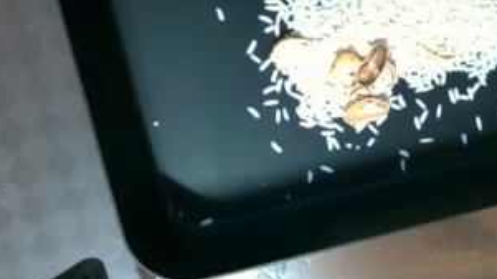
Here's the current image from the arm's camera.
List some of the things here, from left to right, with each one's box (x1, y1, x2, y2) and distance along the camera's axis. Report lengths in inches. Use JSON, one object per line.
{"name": "brown nut", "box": [269, 36, 310, 64], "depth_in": 9.7}
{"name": "brown nut", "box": [325, 50, 363, 86], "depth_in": 9.7}
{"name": "brown nut", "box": [345, 96, 390, 130], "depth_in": 9.9}
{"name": "brown nut", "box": [357, 45, 388, 86], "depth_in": 9.8}

